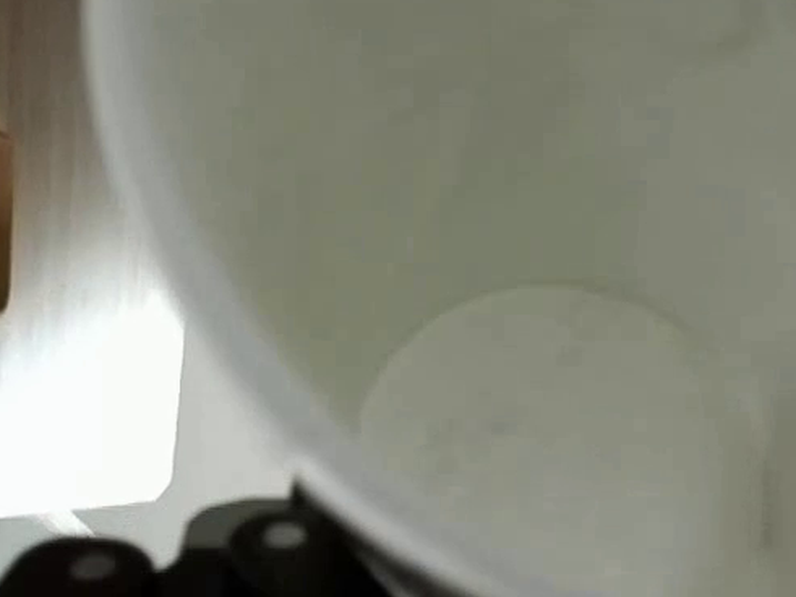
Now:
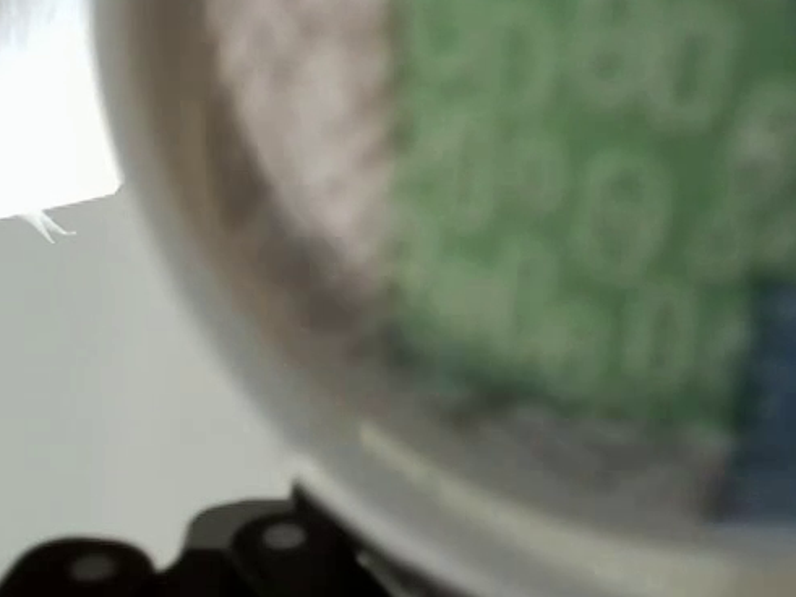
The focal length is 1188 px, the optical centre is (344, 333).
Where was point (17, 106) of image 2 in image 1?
[51, 387]
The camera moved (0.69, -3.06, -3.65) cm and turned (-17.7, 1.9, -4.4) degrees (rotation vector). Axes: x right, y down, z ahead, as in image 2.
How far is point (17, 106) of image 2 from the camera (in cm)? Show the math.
Match in image 1: (51, 387)
Lens distortion: small
Without the rotation = (51, 387) rotated by (17.7, -1.9, 4.4) degrees = (8, -14)
Parallax in y = -14 - 106 = -120 px
Pixels from centre = -14 - 333 = -347 px
Depth = (focal length · move down - pixels from centre · move ahead) / parallax = (1188 · (-3.06) - (-347) · (-3.65)) / (-120) = (-3635.28 - 1266.55) / (-120) = -4901.83 / (-120) = 40.8 cm
